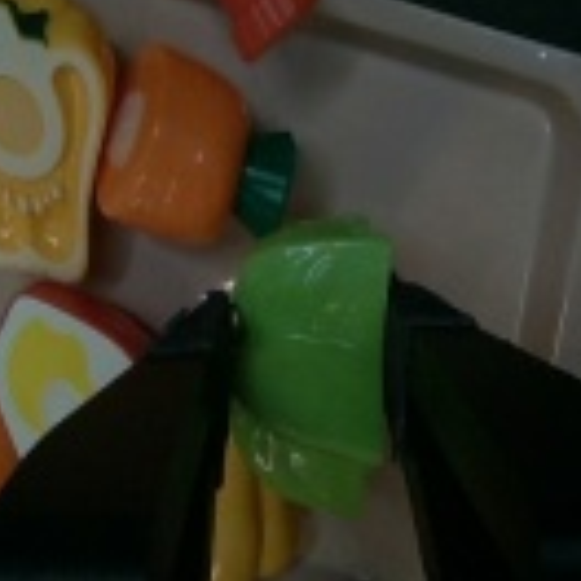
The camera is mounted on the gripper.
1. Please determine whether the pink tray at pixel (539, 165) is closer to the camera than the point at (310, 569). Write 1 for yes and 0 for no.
1
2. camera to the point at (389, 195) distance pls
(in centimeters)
Roughly 17.2 cm.
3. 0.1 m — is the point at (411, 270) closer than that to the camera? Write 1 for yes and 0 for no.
0
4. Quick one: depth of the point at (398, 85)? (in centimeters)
Roughly 16.3 cm.
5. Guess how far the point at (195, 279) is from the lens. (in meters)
Roughly 0.187 m.
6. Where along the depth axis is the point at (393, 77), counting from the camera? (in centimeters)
Roughly 16.3 cm.
